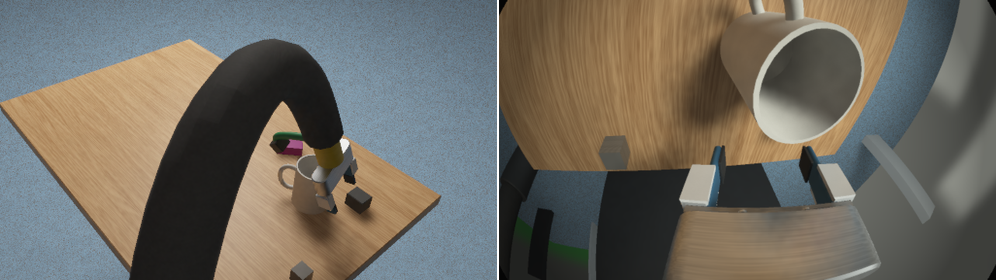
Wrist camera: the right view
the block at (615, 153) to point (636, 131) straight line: 3.7 centimeters.
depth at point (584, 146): 15.5 centimeters.
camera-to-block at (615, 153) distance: 14.8 centimeters.
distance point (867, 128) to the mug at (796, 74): 251.0 centimeters.
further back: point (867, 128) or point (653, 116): Point (867, 128).
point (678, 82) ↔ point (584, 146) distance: 16.0 centimeters.
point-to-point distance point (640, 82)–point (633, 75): 1.0 centimeters.
